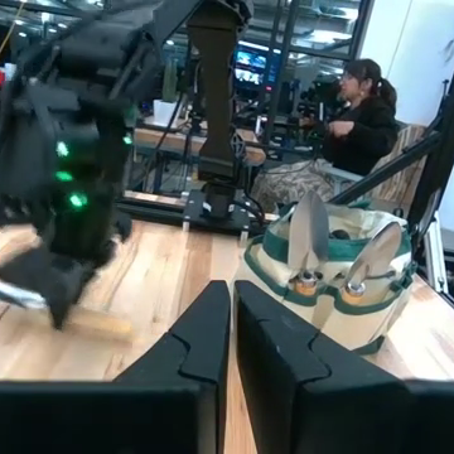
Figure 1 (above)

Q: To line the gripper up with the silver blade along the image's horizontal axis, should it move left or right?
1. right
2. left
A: 1
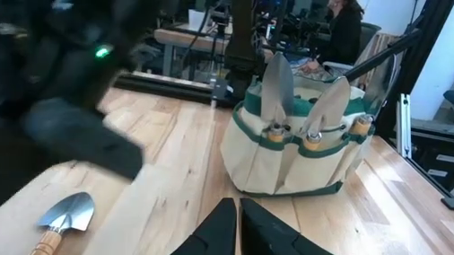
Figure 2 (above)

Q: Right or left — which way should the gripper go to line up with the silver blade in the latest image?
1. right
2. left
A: 2
